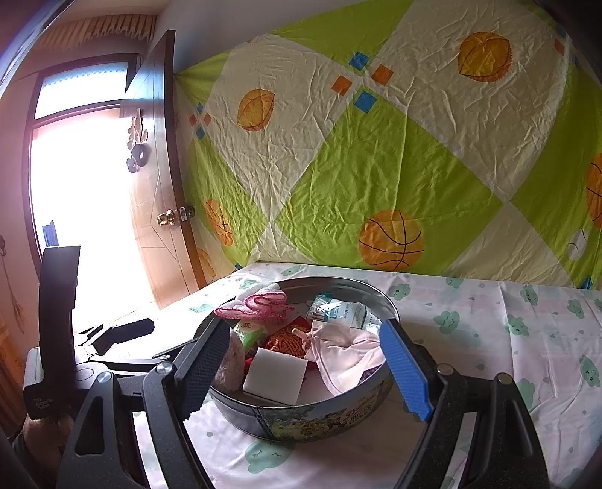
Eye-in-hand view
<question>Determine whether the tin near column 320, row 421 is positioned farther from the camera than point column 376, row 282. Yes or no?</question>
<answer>no</answer>
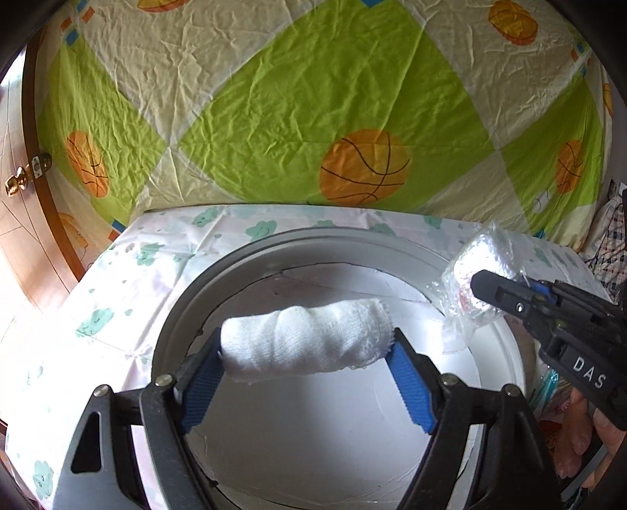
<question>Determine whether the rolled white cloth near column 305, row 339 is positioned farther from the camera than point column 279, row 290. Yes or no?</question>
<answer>no</answer>
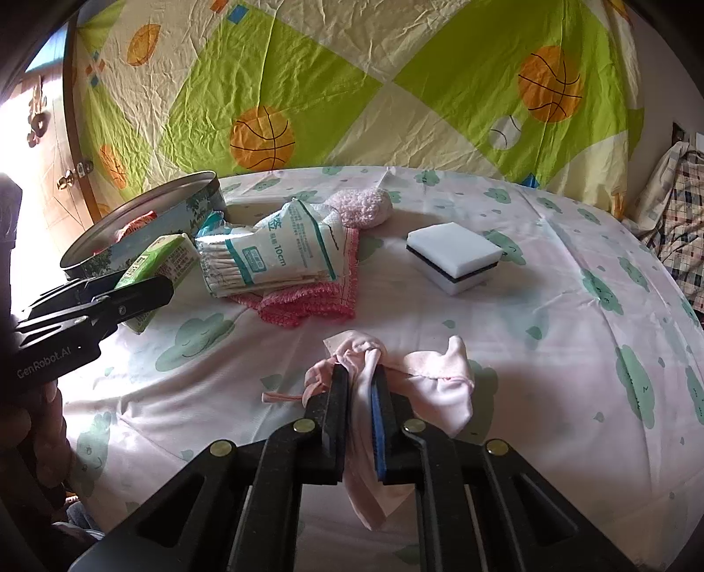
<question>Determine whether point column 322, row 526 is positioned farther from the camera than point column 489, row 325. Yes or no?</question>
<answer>no</answer>
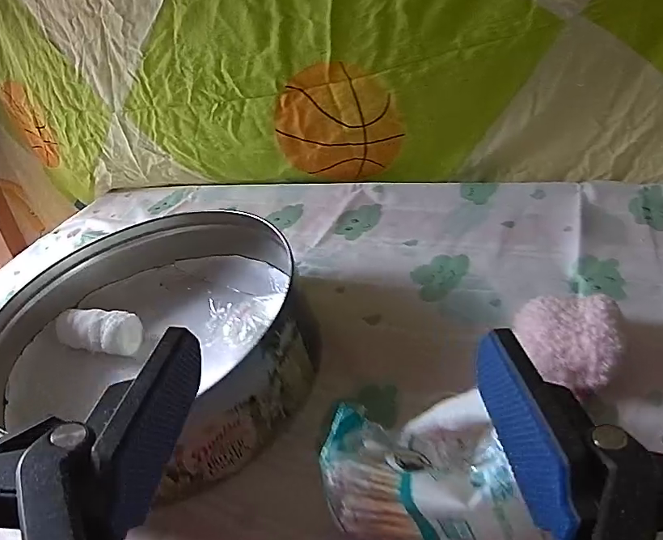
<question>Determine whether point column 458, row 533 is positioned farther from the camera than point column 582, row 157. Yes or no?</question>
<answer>no</answer>
